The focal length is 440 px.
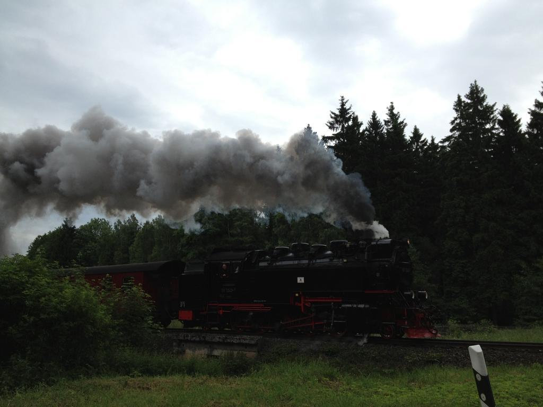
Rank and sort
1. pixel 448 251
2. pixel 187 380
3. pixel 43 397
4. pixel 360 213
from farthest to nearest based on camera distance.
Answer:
pixel 448 251 > pixel 360 213 > pixel 187 380 > pixel 43 397

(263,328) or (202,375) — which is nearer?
(202,375)

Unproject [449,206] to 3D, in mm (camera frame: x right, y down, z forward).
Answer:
(13810, 268, 34406)

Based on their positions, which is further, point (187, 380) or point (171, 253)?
point (171, 253)

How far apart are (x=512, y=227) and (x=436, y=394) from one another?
1093 inches

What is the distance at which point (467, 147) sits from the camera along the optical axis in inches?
1390

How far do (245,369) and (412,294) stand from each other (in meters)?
5.60

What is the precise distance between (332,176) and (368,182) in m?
22.5

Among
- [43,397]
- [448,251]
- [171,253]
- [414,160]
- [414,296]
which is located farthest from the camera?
[171,253]

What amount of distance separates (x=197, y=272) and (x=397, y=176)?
26.4 metres

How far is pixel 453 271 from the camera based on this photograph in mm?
33250

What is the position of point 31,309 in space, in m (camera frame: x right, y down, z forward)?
(-5.55, 2.45, 10.25)

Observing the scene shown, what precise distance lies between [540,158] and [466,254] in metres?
8.73

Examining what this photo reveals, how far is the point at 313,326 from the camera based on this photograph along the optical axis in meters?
14.3

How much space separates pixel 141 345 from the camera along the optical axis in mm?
13875

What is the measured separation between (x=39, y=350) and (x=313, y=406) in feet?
22.2

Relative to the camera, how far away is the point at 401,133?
138 feet

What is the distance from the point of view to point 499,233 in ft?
101

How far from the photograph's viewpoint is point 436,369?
9.32 meters

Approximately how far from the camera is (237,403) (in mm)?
7074

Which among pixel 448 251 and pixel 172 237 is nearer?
pixel 448 251

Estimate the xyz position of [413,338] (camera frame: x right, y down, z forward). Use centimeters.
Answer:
(414, 395, 1293)

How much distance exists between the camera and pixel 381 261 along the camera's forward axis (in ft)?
44.0
